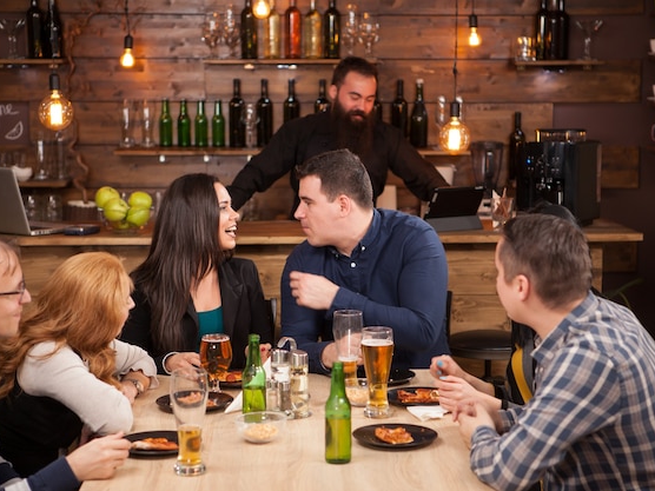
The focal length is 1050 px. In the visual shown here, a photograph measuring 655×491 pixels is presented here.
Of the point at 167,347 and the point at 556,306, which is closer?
the point at 556,306

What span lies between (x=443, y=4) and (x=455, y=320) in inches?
89.7

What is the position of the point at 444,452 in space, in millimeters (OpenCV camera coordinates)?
(262, 464, 2351)

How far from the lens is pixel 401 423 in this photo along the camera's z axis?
2541 millimetres

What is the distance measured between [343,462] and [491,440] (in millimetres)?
324

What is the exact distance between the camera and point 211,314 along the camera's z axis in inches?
139

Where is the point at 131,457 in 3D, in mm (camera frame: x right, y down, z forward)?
(-433, 468, 2328)

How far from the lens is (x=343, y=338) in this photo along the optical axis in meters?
2.77

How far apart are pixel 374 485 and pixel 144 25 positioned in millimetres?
4644

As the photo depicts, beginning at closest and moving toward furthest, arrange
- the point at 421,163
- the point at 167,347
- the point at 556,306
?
the point at 556,306 → the point at 167,347 → the point at 421,163

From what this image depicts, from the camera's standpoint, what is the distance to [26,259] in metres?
4.75

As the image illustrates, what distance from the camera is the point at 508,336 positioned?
463 cm

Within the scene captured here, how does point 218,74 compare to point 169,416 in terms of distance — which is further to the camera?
point 218,74

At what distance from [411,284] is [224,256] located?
688mm

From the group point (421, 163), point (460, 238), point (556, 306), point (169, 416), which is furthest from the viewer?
point (421, 163)

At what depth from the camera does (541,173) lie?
5170mm

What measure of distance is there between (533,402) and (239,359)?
1.59 m

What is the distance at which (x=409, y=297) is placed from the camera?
335 cm

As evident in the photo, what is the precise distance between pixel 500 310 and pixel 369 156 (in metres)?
1.20

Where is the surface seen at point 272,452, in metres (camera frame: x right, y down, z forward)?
(-0.12, 0.46, 2.35)

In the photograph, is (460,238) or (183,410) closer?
(183,410)

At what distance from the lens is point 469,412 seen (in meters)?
2.44

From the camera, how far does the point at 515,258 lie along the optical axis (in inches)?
87.3
